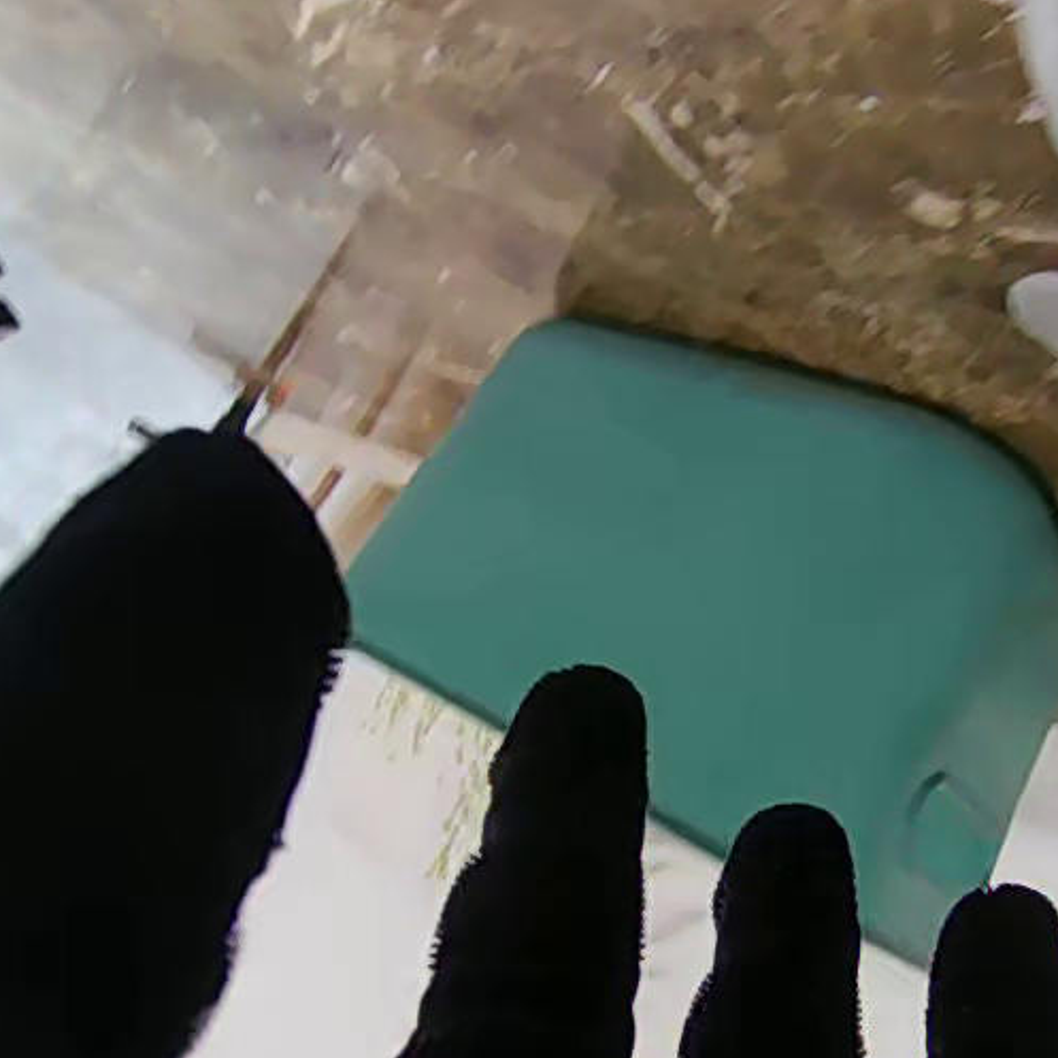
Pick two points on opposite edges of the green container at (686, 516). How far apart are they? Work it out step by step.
Physical span ≈ 23.3 cm
Edges: (461, 422), (1036, 753)
Apparent span = √((1036 - 461)² + (753 - 422)²) = 663 px
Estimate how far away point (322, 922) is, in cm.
83.8
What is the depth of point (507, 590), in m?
0.38
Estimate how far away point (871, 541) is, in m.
0.34
